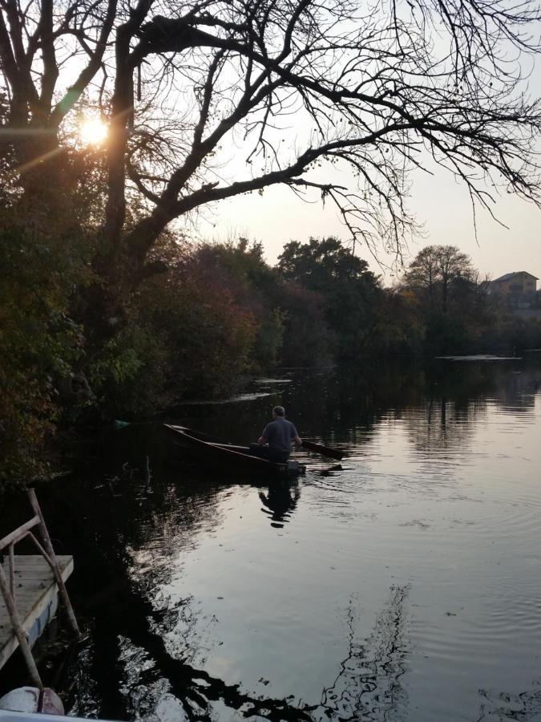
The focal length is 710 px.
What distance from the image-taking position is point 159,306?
31516 millimetres

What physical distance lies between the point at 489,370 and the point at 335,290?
23.5 meters

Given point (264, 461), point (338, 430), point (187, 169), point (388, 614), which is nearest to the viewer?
point (388, 614)

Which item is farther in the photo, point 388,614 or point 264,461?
point 264,461

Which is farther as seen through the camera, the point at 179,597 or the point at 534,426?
the point at 534,426

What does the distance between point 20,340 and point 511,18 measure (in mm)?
7595

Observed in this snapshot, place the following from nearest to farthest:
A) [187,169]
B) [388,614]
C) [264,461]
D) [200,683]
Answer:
[200,683]
[388,614]
[187,169]
[264,461]

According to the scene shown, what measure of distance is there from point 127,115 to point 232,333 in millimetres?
25990

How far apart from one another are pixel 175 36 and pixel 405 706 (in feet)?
28.0

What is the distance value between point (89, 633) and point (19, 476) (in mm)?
4754

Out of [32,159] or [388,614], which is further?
[32,159]

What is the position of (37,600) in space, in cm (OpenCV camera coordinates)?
(-239, 245, 725)

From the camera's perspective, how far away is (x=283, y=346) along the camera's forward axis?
70.6 meters

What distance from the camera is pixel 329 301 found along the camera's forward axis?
260 feet

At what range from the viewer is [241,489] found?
1627cm

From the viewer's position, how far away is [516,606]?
8.73 meters

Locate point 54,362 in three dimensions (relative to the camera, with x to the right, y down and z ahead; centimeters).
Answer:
(-343, 2, 1125)

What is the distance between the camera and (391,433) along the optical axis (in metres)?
24.0

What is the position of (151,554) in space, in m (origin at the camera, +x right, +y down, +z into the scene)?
(-1.85, 3.02, 11.03)

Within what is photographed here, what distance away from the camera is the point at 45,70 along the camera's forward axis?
1229 centimetres

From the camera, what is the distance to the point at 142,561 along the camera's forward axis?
35.0ft

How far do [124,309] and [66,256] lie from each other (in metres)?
1.36

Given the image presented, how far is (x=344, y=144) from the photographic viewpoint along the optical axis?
10094 millimetres
